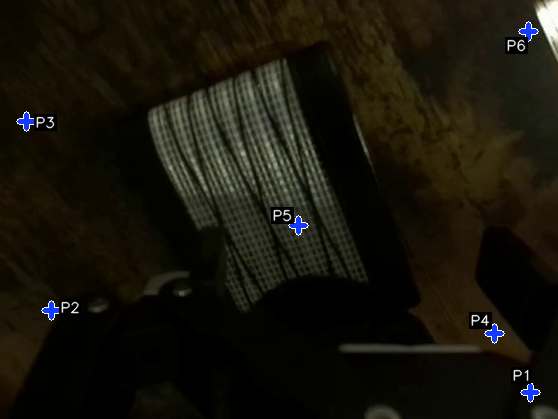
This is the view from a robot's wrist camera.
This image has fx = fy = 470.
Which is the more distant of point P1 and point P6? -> point P6
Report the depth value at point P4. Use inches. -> 9.7
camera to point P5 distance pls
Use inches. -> 8.3
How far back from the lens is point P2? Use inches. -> 9.3
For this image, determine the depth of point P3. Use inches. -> 8.1
